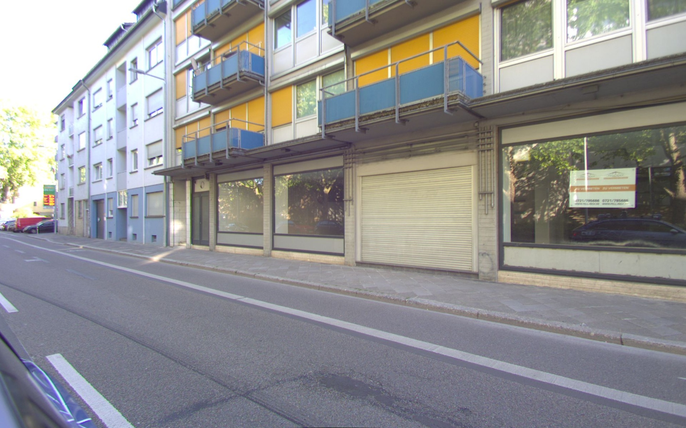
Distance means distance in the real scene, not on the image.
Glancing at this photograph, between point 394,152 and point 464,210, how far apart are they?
2.44m

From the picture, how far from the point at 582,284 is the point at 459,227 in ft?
8.58

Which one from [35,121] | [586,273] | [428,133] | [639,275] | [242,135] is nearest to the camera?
[639,275]

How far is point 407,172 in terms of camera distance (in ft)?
30.8

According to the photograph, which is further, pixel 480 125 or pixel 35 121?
pixel 35 121

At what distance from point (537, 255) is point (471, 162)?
2404mm

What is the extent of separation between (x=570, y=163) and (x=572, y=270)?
7.58 metres

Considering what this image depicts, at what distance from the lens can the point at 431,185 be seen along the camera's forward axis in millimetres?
8910

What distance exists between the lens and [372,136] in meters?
9.61

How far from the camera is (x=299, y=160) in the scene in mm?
12176

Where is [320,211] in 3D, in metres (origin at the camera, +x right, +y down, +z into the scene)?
(-1.01, -0.06, 20.74)

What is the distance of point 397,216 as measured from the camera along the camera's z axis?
31.4ft

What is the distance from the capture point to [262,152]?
11.9 m

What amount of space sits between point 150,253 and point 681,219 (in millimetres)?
23994

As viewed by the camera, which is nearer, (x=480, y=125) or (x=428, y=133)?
(x=480, y=125)

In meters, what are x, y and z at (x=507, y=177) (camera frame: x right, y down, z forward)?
(3.83, -0.77, 8.02)

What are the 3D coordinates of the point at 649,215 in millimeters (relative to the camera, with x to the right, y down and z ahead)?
(14581, 114, 16691)

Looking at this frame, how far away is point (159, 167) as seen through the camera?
64.0 ft

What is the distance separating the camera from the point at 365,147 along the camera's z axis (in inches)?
405

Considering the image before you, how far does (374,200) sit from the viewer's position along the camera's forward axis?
397 inches

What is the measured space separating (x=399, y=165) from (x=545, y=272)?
4.20m

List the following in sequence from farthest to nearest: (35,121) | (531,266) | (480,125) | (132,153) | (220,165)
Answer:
(35,121) → (132,153) → (220,165) → (480,125) → (531,266)
